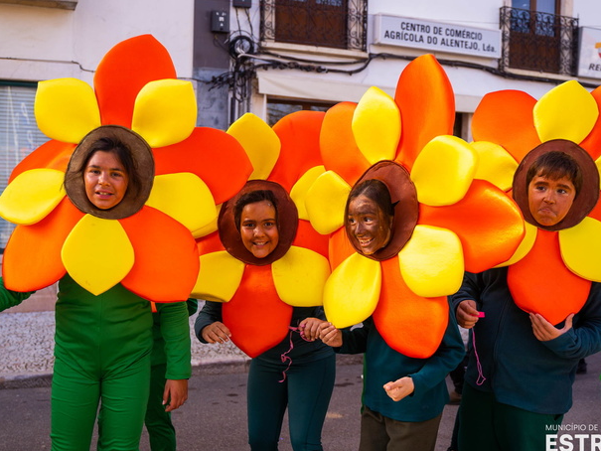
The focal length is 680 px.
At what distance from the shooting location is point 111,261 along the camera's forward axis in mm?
2450

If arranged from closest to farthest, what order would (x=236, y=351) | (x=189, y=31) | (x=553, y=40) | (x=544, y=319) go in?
(x=544, y=319) → (x=236, y=351) → (x=189, y=31) → (x=553, y=40)

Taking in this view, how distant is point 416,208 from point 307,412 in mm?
995

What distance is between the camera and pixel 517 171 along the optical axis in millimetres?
2583

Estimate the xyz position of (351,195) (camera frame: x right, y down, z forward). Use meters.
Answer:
(0.19, -0.11, 2.52)

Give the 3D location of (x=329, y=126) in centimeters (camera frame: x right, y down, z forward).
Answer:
(12, -39, 271)

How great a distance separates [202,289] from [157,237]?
0.30m

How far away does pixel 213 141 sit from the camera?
8.78 feet

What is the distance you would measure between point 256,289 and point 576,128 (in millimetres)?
1394

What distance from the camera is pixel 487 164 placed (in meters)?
2.60

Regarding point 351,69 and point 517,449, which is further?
point 351,69

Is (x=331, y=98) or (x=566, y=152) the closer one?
(x=566, y=152)

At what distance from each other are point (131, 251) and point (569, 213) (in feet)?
5.35

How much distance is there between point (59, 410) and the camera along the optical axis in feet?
8.26

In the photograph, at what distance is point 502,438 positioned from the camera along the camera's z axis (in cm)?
261

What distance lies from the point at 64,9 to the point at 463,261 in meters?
7.75

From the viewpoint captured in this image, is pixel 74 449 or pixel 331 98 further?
pixel 331 98

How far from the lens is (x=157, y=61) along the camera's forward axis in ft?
8.59

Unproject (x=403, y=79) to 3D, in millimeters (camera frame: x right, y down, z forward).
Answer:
(371, -523, 2438)

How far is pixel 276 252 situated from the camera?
2785 mm

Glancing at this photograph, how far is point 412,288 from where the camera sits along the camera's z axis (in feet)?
7.57

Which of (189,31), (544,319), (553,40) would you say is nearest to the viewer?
(544,319)

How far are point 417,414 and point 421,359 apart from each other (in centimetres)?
19
